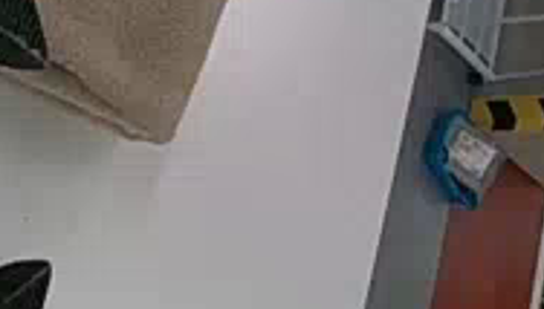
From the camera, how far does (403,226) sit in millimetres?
2069

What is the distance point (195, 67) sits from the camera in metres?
0.321

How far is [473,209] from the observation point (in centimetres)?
219.5

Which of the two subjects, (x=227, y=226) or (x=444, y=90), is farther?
(x=444, y=90)

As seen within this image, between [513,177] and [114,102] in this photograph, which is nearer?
[114,102]

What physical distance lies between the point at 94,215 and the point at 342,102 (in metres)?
0.221

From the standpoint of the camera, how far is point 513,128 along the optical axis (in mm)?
2259

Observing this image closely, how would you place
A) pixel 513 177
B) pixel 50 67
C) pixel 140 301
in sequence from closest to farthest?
pixel 50 67
pixel 140 301
pixel 513 177

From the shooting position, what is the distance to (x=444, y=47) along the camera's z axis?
2190mm

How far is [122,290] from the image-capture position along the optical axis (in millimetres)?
344

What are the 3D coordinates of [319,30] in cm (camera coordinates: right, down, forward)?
(3.5, -9.0, 45.9)

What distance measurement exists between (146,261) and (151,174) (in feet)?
0.161

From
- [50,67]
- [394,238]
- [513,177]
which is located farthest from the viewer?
[513,177]

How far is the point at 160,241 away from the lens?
36.1cm

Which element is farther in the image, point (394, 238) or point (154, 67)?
point (394, 238)

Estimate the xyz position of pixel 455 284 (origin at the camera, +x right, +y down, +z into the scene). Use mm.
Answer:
(686, 487, 2338)

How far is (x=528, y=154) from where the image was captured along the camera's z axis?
2492 millimetres

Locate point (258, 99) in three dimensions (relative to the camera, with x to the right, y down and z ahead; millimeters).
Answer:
(-9, -36, 415)

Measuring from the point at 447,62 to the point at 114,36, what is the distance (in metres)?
2.057

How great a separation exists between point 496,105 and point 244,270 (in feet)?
6.726

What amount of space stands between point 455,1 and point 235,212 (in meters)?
1.881

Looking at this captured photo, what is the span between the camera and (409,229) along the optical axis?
2098 millimetres

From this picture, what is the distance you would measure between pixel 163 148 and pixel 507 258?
2562mm
